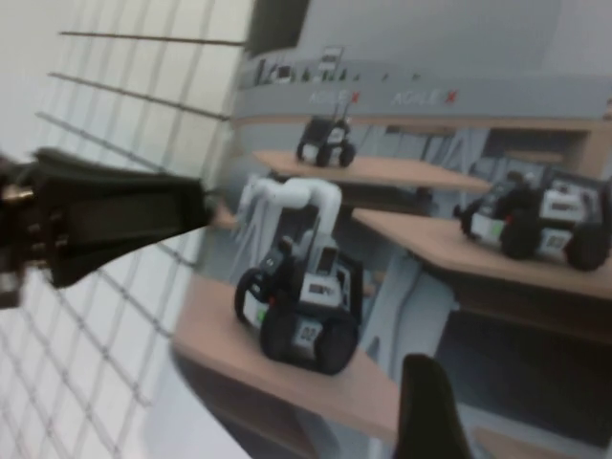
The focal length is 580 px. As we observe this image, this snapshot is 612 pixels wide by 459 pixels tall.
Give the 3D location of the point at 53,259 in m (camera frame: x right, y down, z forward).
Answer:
(-0.110, 0.008, 0.256)

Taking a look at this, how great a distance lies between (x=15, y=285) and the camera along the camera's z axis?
0.848 feet

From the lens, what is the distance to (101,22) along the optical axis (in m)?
0.433

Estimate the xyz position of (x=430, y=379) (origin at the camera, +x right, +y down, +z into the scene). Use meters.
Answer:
(0.022, 0.024, 0.102)

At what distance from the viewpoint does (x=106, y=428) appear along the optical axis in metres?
0.316

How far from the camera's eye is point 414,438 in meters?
0.085

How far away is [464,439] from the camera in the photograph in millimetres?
86

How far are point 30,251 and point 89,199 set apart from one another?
0.113 ft

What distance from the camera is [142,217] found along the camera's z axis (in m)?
0.261

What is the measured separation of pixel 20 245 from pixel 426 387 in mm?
213

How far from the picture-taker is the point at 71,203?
0.256m

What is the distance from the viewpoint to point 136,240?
0.863 ft

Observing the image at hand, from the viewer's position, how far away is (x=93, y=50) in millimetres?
436

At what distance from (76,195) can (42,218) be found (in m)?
0.017

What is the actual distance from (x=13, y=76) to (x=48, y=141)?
0.153 metres

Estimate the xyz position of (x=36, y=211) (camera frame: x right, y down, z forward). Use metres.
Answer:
(-0.116, -0.013, 0.253)

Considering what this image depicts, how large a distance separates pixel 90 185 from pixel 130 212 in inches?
0.80
